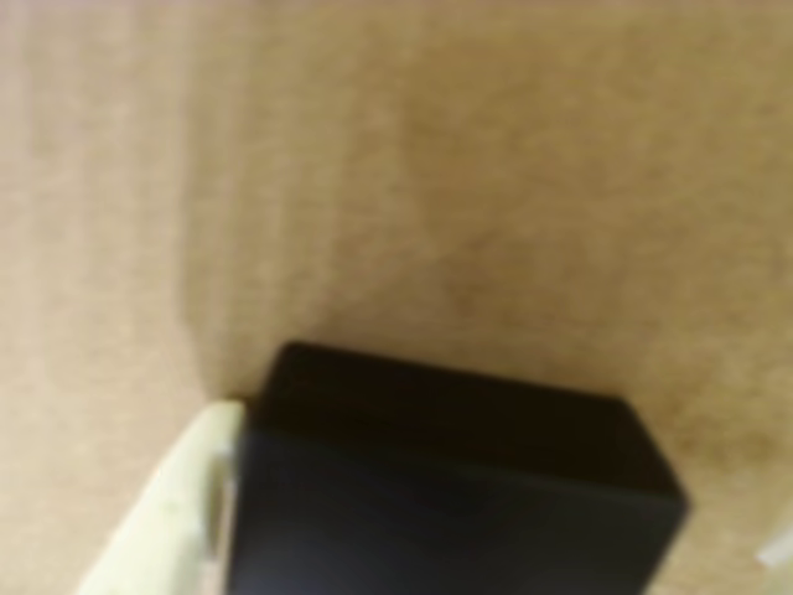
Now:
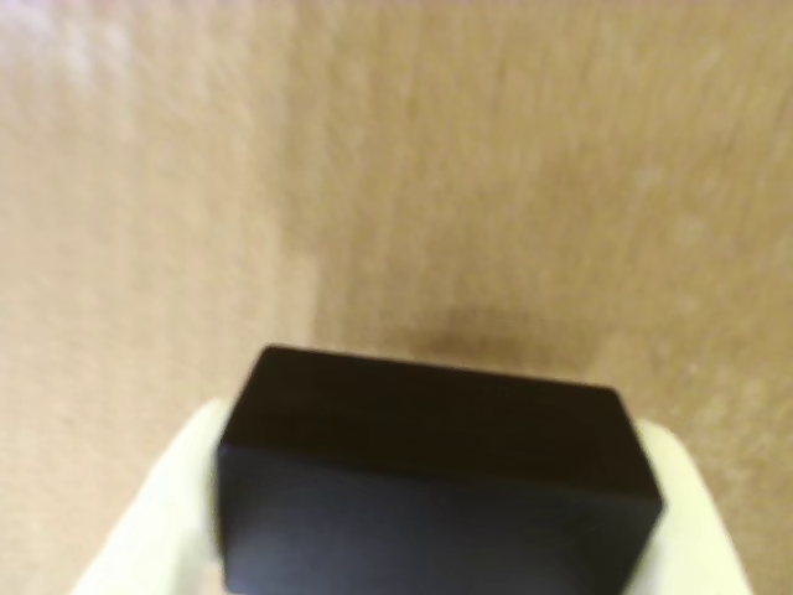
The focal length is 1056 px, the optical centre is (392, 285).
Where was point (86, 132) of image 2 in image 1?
out of view
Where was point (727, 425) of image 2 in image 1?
out of view
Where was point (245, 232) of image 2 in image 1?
[198, 61]
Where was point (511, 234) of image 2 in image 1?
[598, 77]
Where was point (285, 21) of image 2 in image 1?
out of view
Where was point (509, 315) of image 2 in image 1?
[582, 198]
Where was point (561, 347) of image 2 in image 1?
[650, 246]
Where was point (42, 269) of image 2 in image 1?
out of view
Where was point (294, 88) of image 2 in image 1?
out of view
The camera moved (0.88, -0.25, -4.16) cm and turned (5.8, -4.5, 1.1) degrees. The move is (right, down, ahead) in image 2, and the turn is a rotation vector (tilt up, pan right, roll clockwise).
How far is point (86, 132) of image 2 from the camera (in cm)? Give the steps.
Same point in image 1: out of view, so can't triangulate
Estimated depth ≈ 12.2 cm
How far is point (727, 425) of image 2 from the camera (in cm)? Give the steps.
Same point in image 1: out of view, so can't triangulate
Estimated depth ≈ 13.7 cm
